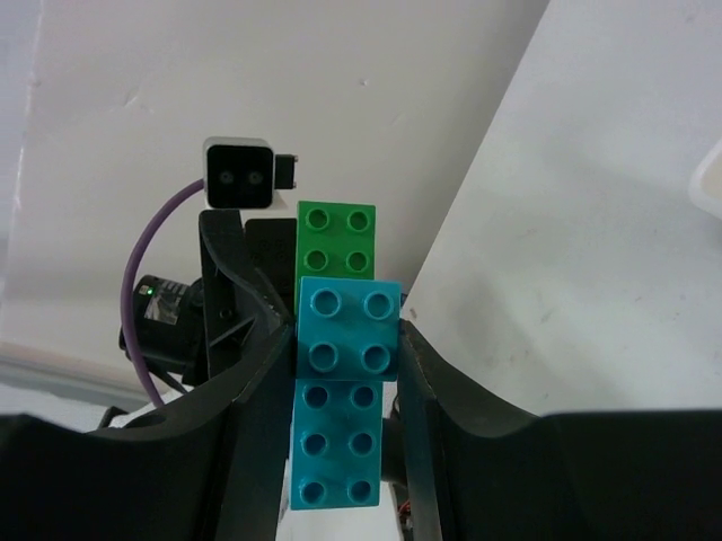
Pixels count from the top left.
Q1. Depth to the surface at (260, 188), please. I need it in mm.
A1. 288 mm.

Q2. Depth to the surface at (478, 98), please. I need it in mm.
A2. 626 mm.

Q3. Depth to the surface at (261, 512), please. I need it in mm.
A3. 91 mm.

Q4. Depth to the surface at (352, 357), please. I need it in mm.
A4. 143 mm.

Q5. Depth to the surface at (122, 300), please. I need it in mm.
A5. 294 mm.

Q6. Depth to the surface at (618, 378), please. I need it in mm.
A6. 281 mm.

